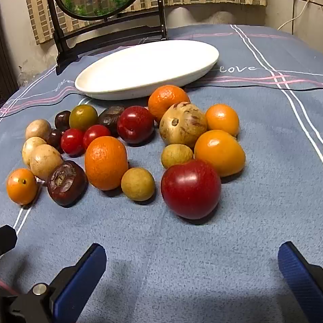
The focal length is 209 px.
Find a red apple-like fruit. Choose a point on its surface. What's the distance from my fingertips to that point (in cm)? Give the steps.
Where the fingertips would meet: pixel (194, 243), depth ~ 12.9 cm
Red apple-like fruit: pixel (190, 188), depth ~ 12.9 cm
Ahead = object depth - fingertip depth = 12.9 - 12.9 = 0.0 cm
Right of the fingertips ~ -0.2 cm
Down from the fingertips ~ -3.5 cm
Total distance = sqrt(ahead**2 + right**2 + down**2) = sqrt(0.0**2 + (-0.2)**2 + (-3.5)**2) = 3.5 cm
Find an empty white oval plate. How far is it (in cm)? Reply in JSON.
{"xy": [147, 65], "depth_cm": 35.2}
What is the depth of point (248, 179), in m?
0.170
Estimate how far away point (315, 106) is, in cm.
23.3
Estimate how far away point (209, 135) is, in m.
0.159
